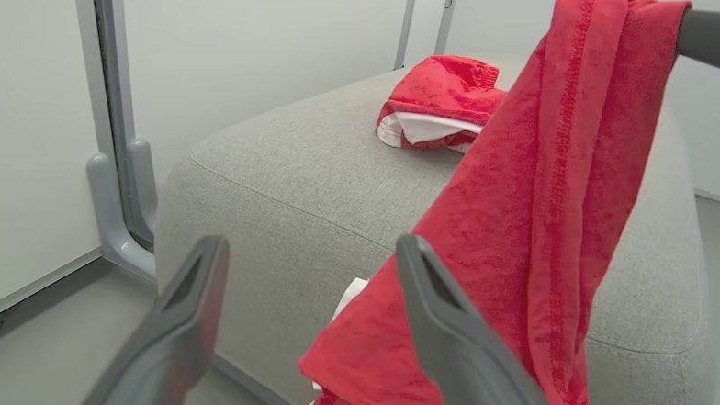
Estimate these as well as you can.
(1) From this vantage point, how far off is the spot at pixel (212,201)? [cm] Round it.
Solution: Maybe 46 cm.
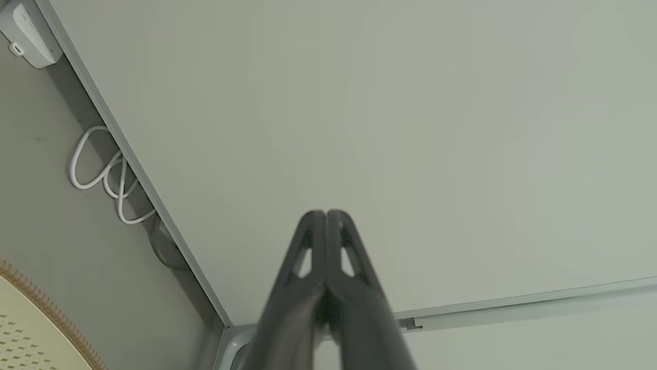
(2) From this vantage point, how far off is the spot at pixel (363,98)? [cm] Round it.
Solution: Maybe 64 cm.
